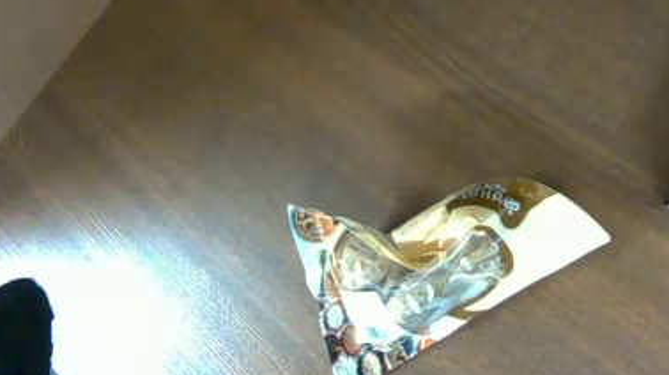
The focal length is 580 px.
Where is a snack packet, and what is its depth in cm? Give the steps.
Location: (402, 283)
Endpoints: (317, 300), (592, 219)
Size in the image = sqrt((592 - 317)^2 + (300 - 219)^2) = 287 px
True size: about 19.9 cm
Distance from the camera = focal length * true size / size in the image = 580 * 19.9 / 287 = 40.2 cm
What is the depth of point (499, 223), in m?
0.39
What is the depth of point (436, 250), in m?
0.39
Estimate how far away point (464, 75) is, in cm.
47.4
